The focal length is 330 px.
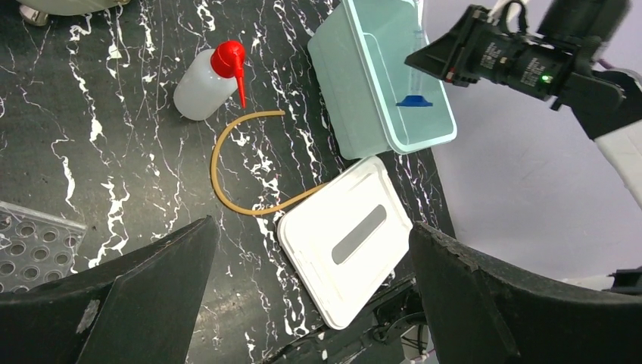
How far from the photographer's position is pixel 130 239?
0.389 m

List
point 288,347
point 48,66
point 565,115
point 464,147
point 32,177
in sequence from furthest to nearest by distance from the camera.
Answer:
point 464,147, point 565,115, point 288,347, point 48,66, point 32,177

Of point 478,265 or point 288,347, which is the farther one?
point 288,347

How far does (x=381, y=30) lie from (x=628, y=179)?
19.99 inches

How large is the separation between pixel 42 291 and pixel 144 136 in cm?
40.1

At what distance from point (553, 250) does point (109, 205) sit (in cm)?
83.2

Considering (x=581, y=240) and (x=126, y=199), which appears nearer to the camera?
(x=126, y=199)

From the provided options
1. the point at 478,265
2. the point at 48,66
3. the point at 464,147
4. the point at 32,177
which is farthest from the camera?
the point at 464,147

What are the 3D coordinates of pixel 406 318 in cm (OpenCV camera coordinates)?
(17.7, 25.7, 62.9)

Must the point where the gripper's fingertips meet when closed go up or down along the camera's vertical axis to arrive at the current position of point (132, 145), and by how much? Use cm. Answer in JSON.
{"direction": "up", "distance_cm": 6.8}

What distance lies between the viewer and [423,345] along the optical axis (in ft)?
2.148

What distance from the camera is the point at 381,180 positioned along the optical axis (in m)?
0.663

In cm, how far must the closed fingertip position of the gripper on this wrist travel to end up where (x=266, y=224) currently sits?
36.6

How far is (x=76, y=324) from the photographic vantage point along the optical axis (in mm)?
62

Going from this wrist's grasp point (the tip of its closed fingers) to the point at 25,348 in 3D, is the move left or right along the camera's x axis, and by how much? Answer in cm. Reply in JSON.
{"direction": "left", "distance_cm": 4.7}

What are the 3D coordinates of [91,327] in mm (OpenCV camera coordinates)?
(-46, 29, 67)

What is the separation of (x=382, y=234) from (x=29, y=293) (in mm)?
606

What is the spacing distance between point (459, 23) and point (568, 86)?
0.160m

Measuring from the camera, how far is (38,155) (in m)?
0.352

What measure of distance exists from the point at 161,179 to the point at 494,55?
17.99 inches

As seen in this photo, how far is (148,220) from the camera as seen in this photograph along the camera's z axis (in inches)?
15.96

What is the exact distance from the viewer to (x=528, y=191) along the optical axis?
718 mm

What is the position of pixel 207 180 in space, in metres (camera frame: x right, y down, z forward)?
(-0.152, -0.006, 0.461)

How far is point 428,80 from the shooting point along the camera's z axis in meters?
0.653

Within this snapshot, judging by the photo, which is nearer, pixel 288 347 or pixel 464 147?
pixel 288 347

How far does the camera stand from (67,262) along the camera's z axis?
324mm

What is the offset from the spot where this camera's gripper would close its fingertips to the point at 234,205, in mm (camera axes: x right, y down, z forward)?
(-115, 12, 325)
